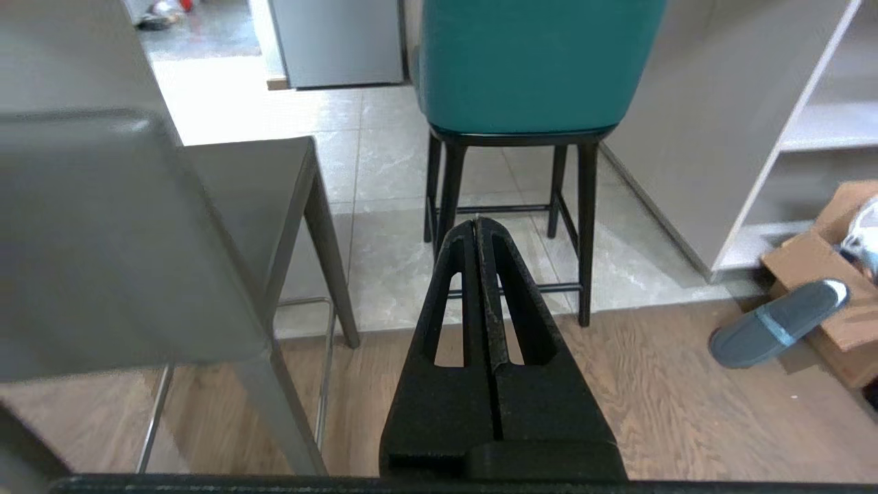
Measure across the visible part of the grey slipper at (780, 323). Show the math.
Real size ≈ 10.2 cm
Endpoints: (769, 302), (792, 344)
Apparent size = √((792 - 769)² + (344 - 302)²) = 48 px
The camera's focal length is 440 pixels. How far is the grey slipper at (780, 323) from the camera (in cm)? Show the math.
Depth = focal length × real size / apparent size = 440 × 10.2 / 48 = 93.5 cm
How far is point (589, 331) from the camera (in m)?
1.13
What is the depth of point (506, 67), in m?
0.68
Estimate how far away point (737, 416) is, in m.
0.94
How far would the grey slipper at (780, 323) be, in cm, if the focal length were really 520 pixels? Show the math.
Depth = focal length × real size / apparent size = 520 × 10.2 / 48 = 110.5 cm
